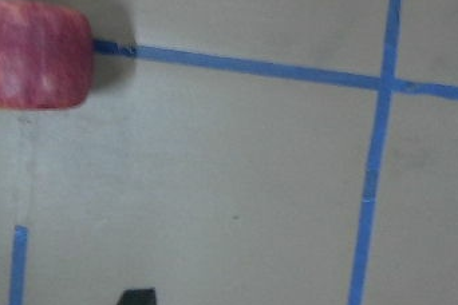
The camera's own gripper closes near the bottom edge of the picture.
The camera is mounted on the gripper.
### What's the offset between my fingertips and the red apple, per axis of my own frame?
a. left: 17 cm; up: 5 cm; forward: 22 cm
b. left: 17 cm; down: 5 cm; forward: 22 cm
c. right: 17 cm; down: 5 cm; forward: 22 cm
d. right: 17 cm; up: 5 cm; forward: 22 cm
a. left: 17 cm; up: 5 cm; forward: 22 cm

